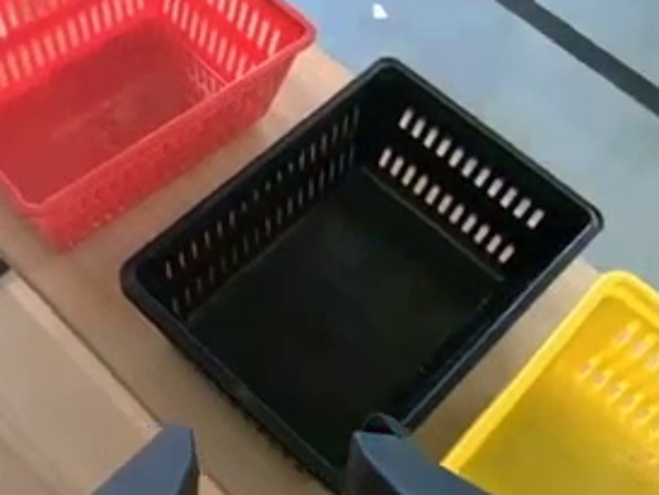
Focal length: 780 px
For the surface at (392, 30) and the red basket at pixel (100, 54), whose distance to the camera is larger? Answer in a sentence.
Between the surface at (392, 30) and the red basket at pixel (100, 54), the one lying at greater depth is the surface at (392, 30).
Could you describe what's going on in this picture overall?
Three slotted baskets, one red, one black and one yellow, sit in a row on a brown surface. The black one is in the middle and looks empty, while the other two are partly cut off by the edges of the photo. Dark gripper fingers reach in from the bottom, and a bluish-grey area shows at the top right.
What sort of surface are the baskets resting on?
A flat brown surface, like cardboard or wood
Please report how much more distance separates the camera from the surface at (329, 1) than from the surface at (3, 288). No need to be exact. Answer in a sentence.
Compared with the surface at (3, 288), the surface at (329, 1) is farther from the lens by 1.32 m.
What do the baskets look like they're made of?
Molded plastic
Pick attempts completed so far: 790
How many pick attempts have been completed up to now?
So far, 790 pick attempts have been completed.
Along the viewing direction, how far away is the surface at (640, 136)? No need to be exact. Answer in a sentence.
In camera coordinates, the surface at (640, 136) has a depth of 1.76 m.
